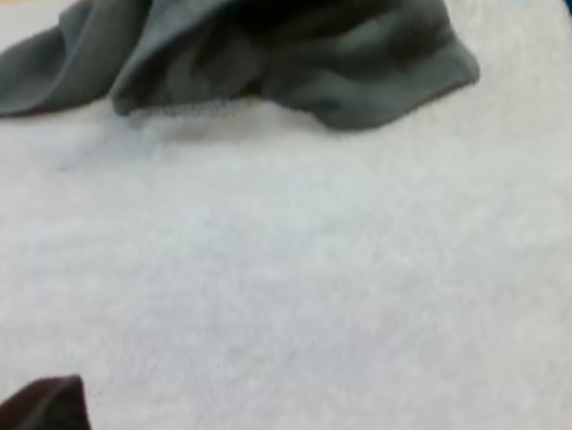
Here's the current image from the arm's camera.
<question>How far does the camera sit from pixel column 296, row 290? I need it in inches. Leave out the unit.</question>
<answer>18.7</answer>
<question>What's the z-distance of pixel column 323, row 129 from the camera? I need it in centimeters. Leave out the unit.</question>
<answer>56.7</answer>
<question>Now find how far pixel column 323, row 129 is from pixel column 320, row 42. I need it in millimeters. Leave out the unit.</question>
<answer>51</answer>
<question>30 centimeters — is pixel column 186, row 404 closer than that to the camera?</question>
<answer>no</answer>
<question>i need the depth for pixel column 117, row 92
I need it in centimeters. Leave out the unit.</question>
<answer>56.6</answer>
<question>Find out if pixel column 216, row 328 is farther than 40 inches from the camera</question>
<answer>no</answer>
